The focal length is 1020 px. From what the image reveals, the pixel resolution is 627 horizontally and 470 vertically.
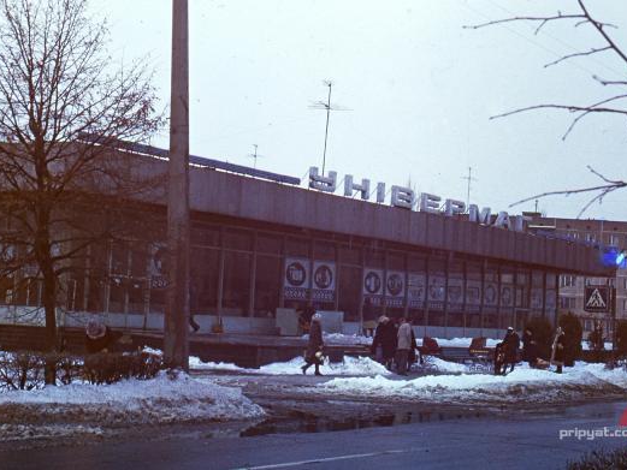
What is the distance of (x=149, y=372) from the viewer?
17.0m

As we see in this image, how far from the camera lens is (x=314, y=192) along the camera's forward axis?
143 ft

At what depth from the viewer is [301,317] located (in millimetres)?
40857

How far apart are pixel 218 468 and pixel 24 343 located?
18.6 metres

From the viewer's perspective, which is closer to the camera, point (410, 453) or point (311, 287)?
point (410, 453)

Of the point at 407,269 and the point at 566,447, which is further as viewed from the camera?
the point at 407,269

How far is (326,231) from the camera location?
45.1 meters

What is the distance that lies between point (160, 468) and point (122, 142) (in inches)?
333

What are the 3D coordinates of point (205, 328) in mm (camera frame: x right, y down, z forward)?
(-4328, 3752, 40762)

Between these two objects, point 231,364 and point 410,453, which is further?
point 231,364

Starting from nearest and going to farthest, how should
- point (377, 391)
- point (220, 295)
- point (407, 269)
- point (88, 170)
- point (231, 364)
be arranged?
point (88, 170)
point (377, 391)
point (231, 364)
point (220, 295)
point (407, 269)

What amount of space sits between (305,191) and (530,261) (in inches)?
798

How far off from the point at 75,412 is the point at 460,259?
42.0 meters

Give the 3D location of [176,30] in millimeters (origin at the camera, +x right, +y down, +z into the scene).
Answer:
(-2407, -3589, 17900)

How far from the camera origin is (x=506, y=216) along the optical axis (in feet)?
187

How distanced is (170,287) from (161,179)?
7.55 ft

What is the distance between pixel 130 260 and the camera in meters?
19.9

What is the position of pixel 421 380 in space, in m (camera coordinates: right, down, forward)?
(2.66, 3.58, 24.96)

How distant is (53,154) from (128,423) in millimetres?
5661

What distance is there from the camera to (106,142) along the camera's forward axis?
18.0m

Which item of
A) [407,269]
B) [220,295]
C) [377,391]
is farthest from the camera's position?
[407,269]

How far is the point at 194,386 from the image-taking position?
17237 millimetres

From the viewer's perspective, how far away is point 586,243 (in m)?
63.8
